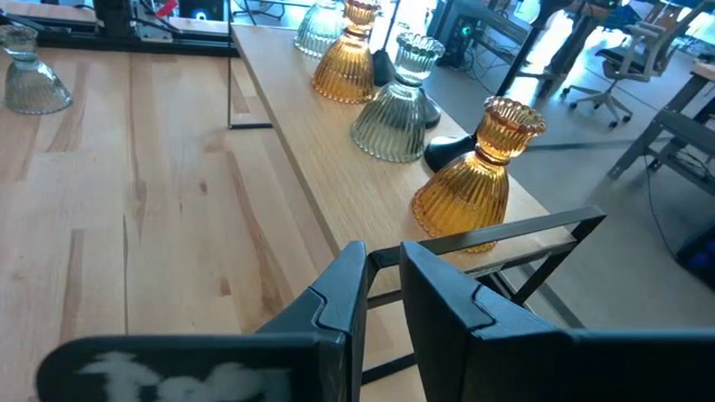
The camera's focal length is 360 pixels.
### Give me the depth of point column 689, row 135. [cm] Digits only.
201.5

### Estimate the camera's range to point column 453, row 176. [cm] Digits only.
24.9

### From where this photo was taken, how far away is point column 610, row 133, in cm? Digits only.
319.8

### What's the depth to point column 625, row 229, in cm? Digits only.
214.2

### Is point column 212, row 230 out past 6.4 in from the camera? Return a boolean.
true

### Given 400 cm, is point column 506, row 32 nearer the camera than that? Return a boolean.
true

